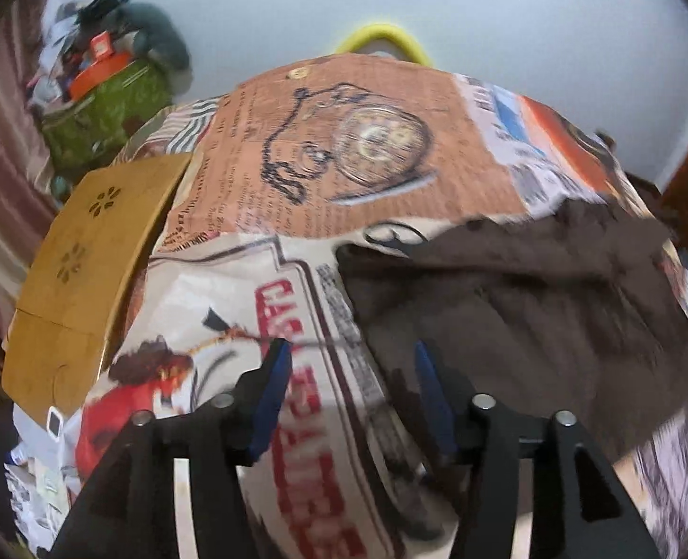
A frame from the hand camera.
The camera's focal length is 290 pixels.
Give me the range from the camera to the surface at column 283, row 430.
That's 160 millimeters.
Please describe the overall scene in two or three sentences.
A dark piece of clothing lies spread out on a bed covered with a printed fabric that shows a pocket watch and bold lettering. A yellowish-brown wooden panel stands at the left side of the bed, and a pale wall is visible behind it. The black fingers of a gripper extend into the view from the bottom edge.
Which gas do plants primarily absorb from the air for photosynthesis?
Carbon dioxide
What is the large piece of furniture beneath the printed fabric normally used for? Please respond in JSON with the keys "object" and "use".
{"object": "bed", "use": "sleeping or resting"}
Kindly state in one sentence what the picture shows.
The picture shows a gripper positioned above a bed on which a dark garment has been laid over a colourful printed cover.
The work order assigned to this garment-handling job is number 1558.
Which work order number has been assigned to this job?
Work order 1558
